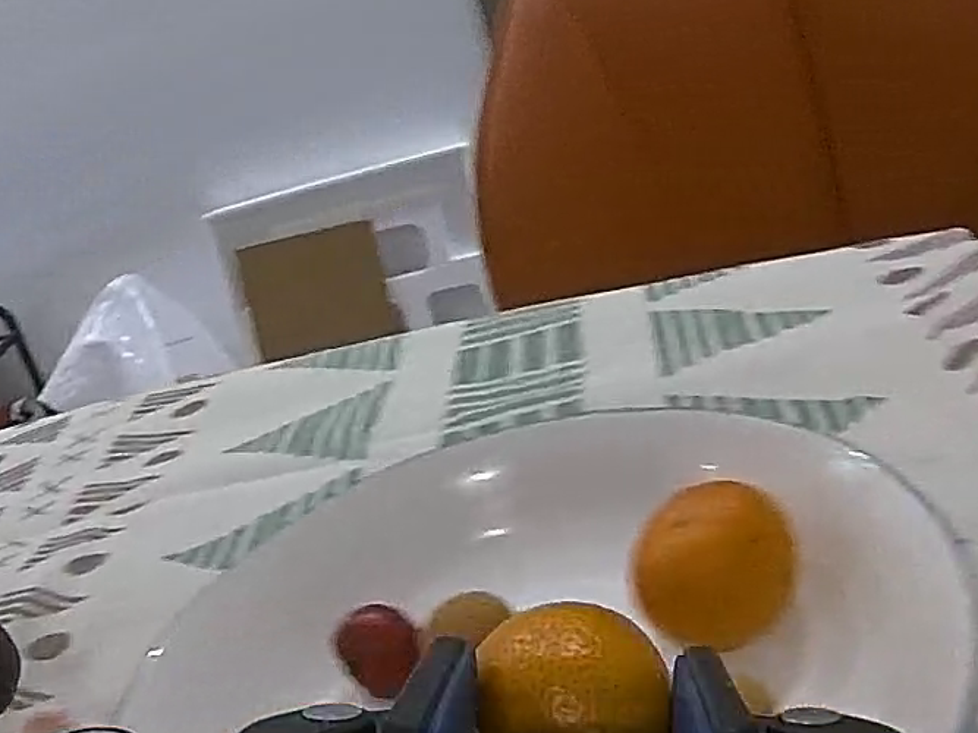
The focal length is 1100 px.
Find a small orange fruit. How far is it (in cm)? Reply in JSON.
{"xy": [716, 550], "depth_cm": 25.9}
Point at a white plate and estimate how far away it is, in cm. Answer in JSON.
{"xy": [530, 518], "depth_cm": 31.9}
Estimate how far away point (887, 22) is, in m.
0.689
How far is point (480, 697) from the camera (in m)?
0.127
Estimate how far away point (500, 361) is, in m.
0.470
